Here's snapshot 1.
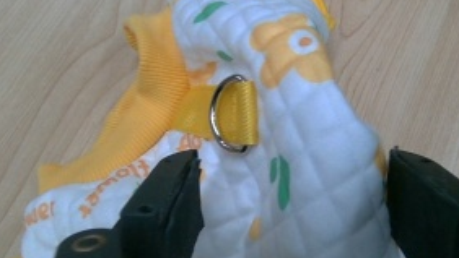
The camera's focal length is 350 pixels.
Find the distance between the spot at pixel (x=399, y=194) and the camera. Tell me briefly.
86 mm from the camera.

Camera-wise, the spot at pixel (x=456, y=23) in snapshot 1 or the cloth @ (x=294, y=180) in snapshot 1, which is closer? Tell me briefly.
The cloth @ (x=294, y=180) in snapshot 1, I think.

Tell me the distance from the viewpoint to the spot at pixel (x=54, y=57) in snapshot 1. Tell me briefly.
Around 199 mm.

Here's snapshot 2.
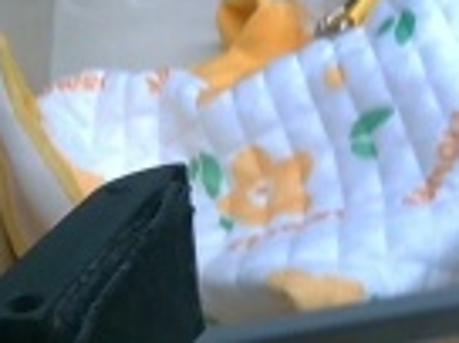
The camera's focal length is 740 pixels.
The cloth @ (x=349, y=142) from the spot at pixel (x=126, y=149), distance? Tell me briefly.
Close to 68 mm.

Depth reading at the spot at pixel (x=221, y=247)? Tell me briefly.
Roughly 188 mm.

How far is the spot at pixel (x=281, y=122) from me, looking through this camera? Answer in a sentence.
The spot at pixel (x=281, y=122) sits about 206 mm away.

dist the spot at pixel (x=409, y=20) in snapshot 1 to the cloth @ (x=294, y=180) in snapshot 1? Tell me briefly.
Roughly 156 mm in a straight line.

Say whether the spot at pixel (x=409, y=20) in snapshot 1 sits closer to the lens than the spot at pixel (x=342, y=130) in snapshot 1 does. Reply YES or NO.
NO.

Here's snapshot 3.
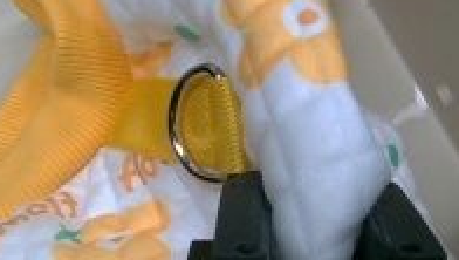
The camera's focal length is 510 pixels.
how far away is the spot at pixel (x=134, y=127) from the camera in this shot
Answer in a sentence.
Its depth is about 130 mm.

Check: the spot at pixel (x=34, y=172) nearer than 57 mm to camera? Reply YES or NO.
NO.

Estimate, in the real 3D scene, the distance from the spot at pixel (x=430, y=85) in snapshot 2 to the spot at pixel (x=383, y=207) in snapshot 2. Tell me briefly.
Around 35 mm, point to point.

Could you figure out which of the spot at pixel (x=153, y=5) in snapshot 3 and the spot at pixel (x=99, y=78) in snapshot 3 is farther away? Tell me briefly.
The spot at pixel (x=99, y=78) in snapshot 3.

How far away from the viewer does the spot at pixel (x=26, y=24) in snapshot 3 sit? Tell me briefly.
Somewhere near 191 mm.

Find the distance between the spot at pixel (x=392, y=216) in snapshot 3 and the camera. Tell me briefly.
Around 83 mm.

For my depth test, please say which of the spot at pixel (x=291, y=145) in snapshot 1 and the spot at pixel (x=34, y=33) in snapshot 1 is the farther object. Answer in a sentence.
That would be the spot at pixel (x=34, y=33) in snapshot 1.

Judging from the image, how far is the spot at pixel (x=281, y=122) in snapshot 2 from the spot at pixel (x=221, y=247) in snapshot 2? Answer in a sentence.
They're about 40 mm apart.

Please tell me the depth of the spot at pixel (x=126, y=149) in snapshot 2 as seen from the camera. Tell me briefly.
About 225 mm.

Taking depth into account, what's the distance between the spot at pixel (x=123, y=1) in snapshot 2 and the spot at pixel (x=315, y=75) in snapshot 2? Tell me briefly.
Roughly 173 mm in a straight line.

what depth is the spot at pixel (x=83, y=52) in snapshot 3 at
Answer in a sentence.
That's 142 mm.

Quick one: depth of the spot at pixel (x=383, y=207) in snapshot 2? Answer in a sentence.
It's about 176 mm away.

